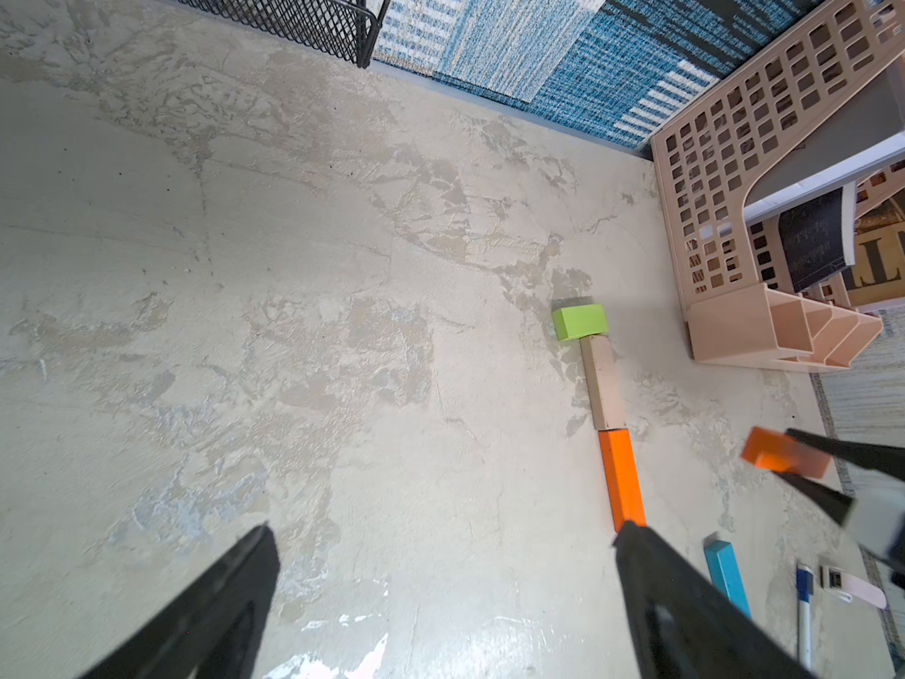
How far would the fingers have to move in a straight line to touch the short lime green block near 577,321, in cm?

Roughly 31.7 cm.

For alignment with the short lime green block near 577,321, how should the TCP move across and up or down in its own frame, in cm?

11.7 cm to the right and 7.7 cm down.

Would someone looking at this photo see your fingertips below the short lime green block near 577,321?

Yes.

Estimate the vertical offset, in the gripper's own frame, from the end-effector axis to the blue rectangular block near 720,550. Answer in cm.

29.0 cm down.

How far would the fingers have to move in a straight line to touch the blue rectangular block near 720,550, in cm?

Roughly 44.7 cm.

